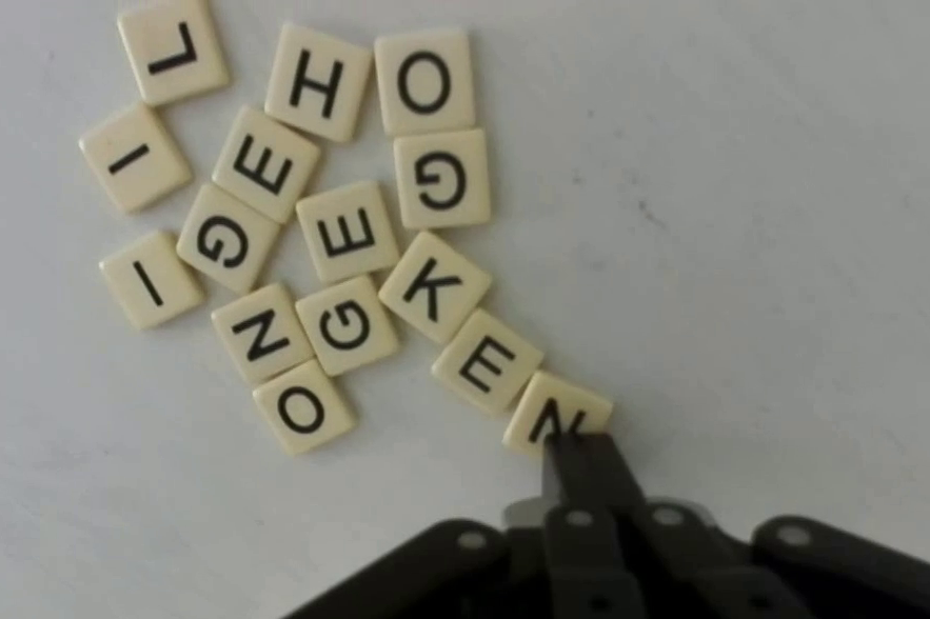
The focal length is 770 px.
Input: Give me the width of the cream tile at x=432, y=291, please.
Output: 1.9 centimeters
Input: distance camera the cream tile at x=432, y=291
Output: 16.9 centimeters
